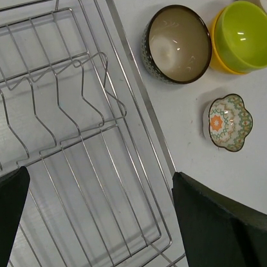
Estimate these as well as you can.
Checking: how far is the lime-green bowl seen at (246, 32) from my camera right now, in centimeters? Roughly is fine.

Approximately 42 centimeters.

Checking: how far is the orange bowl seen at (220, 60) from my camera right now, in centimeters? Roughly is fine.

Approximately 39 centimeters.

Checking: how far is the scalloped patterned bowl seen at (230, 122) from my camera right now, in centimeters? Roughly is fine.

Approximately 46 centimeters.

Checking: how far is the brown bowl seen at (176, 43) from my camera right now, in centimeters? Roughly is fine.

Approximately 41 centimeters.

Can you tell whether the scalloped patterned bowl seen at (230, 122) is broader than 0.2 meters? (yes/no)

No.

